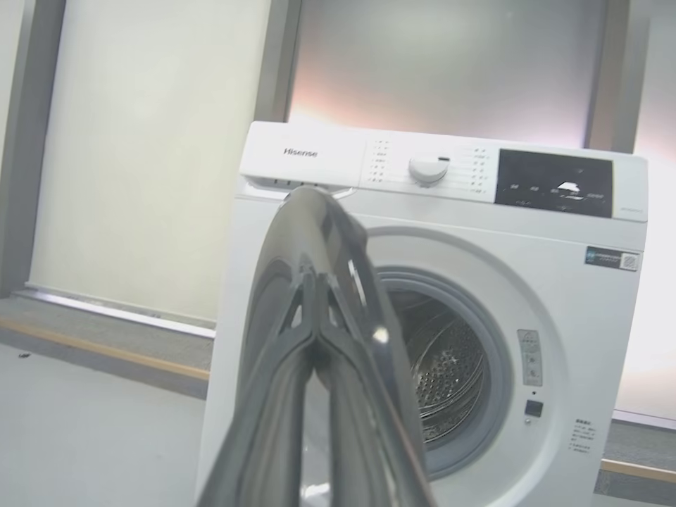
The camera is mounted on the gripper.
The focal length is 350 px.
Weighing the point at (554, 429) against the frosted wall panel at (141, 140) for camera distance, the nearer is the point at (554, 429).
The camera sees the point at (178, 315) at a depth of 1.39 m.
From the lens, the point at (656, 296) is about 1.20 m away.
Looking through the camera, the point at (20, 167) is about 1.37 m away.
